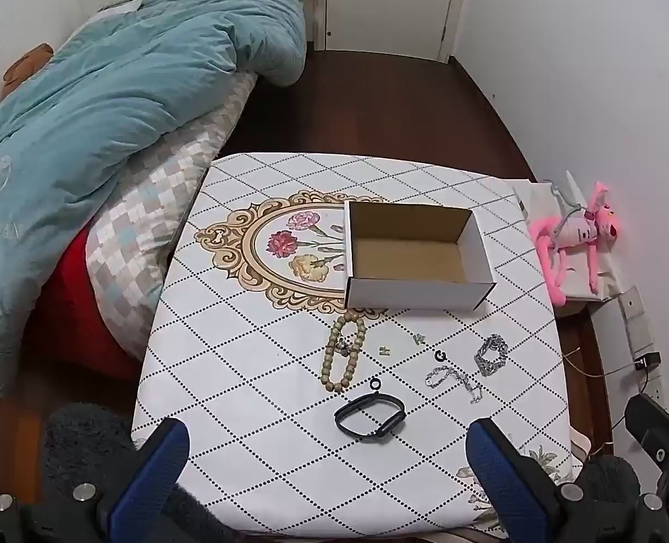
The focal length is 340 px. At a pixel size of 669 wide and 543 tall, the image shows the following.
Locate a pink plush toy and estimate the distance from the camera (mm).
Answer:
(578, 234), 785 mm

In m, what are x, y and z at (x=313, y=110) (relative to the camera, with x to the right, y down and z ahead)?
(-0.094, -0.776, 1.487)

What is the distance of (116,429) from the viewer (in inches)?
11.54

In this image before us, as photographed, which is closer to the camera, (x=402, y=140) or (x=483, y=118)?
(x=402, y=140)

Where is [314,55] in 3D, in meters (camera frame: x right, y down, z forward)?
(-0.120, -1.488, 1.957)

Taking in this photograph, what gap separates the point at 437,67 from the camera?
1971 millimetres

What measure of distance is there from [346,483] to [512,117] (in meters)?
1.65

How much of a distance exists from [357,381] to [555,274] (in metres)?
0.72

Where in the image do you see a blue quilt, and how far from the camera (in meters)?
[64,157], 0.360 meters

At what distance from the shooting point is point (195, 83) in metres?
0.54

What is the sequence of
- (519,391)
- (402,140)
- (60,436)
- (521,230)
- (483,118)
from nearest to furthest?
(60,436) < (519,391) < (521,230) < (402,140) < (483,118)

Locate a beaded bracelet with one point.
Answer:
[342,352]

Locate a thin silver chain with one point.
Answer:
(454, 380)

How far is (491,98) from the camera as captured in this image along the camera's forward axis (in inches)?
60.32

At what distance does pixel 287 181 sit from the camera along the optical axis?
551 mm

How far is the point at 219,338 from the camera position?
39.3 cm

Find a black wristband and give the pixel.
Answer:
(371, 416)

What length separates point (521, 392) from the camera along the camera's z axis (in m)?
0.37

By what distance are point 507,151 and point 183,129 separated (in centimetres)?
141.8

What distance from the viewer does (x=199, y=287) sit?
0.43 meters

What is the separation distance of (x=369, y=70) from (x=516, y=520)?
7.276 ft

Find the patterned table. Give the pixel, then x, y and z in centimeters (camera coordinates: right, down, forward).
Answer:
[240,416], at (-10.6, 16.0, 34.2)

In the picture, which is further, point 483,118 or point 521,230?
point 483,118
